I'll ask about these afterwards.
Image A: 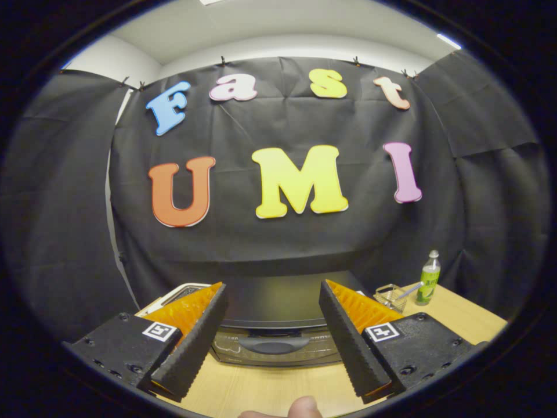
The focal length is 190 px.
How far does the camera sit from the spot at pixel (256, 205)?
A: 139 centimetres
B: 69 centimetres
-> B
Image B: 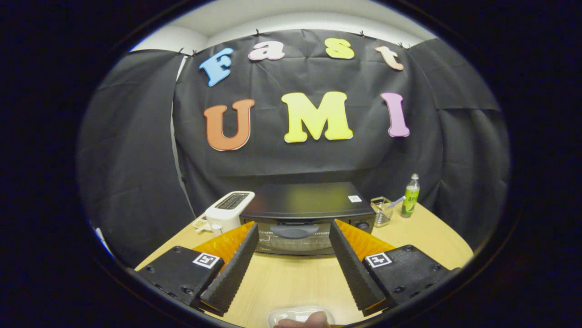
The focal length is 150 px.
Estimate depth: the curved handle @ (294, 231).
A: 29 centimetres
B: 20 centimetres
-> A
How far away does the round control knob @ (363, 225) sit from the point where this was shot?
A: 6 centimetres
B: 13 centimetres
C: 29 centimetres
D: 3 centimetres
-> C
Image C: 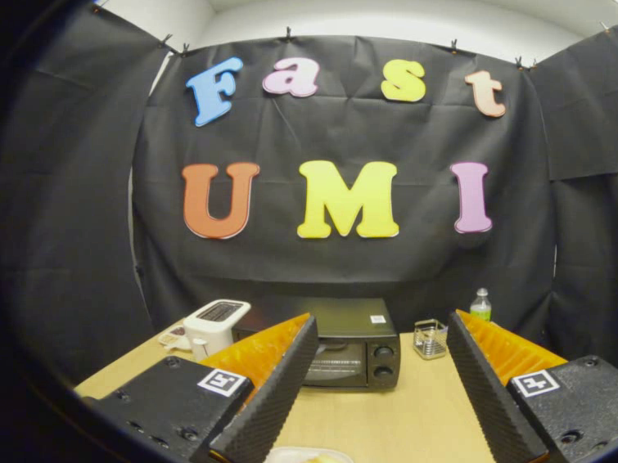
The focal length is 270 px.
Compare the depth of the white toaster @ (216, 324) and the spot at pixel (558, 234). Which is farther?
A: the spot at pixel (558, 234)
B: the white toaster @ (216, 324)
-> A
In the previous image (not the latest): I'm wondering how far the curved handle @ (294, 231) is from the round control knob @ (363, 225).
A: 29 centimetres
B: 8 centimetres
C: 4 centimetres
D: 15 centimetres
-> D
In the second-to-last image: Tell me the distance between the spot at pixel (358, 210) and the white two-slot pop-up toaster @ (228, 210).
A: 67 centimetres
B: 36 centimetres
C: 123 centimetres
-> B
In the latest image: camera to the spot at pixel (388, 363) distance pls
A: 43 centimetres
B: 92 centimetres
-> A
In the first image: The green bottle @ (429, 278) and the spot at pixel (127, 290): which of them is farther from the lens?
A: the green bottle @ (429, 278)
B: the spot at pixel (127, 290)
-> B
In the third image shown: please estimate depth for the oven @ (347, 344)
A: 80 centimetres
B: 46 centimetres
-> B
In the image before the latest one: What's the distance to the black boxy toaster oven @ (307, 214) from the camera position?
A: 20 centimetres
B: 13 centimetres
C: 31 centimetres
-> C
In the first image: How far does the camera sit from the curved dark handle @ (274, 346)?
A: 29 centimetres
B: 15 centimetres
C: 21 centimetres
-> C
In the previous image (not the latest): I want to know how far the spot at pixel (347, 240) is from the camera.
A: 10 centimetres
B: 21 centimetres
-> A
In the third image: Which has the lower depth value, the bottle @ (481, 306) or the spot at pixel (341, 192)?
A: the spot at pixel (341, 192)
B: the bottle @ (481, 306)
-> B
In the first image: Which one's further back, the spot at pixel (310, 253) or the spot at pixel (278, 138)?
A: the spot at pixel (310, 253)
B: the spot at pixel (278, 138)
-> B
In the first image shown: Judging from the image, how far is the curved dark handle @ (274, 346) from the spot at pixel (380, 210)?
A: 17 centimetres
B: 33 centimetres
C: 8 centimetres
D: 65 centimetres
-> D
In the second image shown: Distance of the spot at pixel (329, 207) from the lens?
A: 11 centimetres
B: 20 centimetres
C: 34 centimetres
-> C
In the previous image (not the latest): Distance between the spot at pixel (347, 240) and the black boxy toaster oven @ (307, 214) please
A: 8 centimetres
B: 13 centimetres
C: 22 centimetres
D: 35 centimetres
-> C
